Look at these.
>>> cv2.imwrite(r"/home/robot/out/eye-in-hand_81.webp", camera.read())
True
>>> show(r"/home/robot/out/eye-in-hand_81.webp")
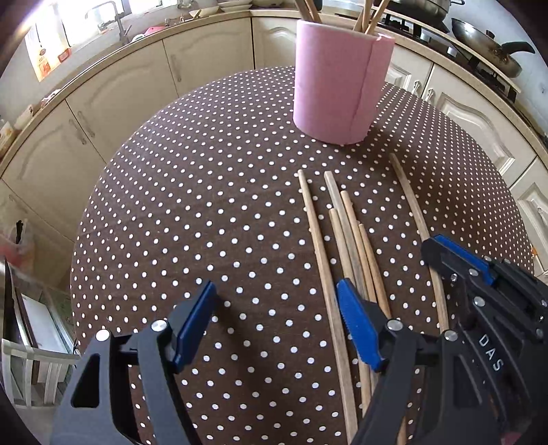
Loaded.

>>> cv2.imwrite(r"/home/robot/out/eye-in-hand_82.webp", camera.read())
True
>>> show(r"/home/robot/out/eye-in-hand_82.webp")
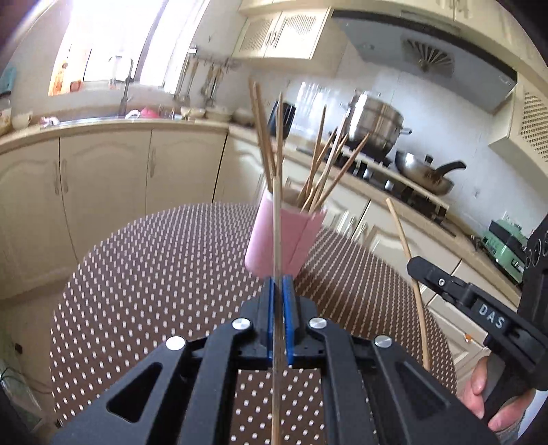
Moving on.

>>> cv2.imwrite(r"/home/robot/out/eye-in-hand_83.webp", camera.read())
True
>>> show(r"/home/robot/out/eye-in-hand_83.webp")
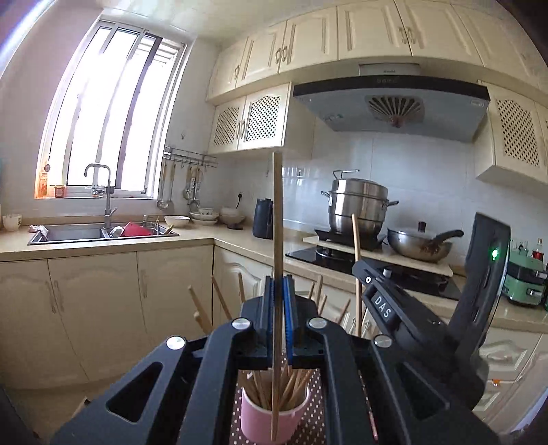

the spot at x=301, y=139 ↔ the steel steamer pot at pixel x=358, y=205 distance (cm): 64
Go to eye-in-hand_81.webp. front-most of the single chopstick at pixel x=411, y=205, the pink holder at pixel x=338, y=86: pink holder
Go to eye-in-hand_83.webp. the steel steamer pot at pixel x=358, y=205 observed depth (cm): 85
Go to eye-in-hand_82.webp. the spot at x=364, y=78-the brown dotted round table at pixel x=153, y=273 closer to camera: brown dotted round table at pixel x=153, y=273
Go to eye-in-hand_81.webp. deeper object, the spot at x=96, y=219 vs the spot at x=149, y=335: spot at x=96, y=219
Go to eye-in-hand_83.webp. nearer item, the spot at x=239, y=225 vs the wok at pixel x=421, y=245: wok at pixel x=421, y=245
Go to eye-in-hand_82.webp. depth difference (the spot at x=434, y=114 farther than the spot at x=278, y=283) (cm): 71
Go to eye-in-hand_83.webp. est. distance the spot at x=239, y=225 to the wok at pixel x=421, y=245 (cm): 126
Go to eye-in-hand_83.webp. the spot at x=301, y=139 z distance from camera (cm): 125
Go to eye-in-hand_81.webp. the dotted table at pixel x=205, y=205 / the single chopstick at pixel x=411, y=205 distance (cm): 18
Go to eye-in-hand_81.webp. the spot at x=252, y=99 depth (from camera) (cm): 23
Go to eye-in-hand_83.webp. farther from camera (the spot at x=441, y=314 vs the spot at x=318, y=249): spot at x=318, y=249
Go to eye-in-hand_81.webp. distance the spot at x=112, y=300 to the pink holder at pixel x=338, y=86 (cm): 24
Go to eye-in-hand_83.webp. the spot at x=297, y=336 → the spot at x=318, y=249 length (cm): 97
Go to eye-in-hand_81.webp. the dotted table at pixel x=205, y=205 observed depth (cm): 16
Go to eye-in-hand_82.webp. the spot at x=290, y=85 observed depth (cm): 136
